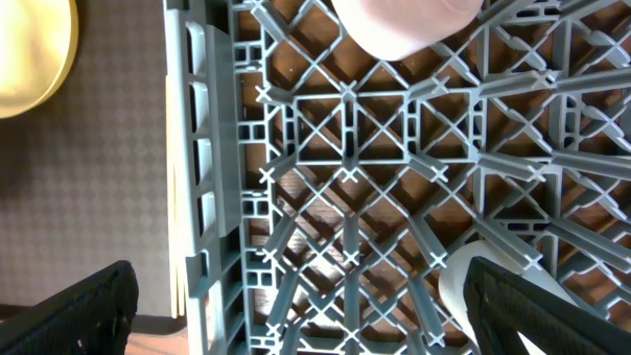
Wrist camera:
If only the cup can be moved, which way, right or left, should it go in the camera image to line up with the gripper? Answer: left
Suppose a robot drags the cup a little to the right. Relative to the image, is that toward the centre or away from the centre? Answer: away from the centre
